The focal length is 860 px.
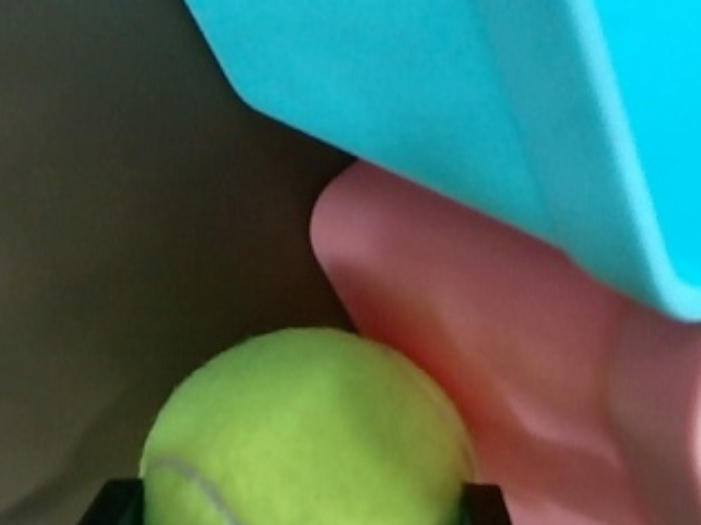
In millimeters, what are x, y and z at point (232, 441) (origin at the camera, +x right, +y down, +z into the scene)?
(-19, 29, 142)

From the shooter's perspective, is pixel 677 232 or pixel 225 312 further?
pixel 225 312

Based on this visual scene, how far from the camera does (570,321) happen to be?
0.409 ft

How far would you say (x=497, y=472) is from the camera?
0.180m

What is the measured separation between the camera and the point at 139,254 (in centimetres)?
16.6

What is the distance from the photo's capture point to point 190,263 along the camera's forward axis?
17.3cm

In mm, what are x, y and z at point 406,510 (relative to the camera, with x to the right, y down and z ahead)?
(9, 40, 143)

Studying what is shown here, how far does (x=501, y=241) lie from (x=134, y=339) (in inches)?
2.99

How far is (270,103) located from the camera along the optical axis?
0.157 metres

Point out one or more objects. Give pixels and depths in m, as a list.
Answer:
- tennis ball [301, 514]: 0.138 m

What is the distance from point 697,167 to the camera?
0.124 meters

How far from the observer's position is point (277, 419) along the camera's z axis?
0.472 feet

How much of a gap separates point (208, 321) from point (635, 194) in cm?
10.8

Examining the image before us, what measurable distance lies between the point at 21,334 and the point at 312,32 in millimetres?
78

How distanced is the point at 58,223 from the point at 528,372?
0.282 feet

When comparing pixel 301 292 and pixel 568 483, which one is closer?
pixel 568 483

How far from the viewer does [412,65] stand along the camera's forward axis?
0.351 feet

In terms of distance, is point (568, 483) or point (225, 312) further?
point (225, 312)
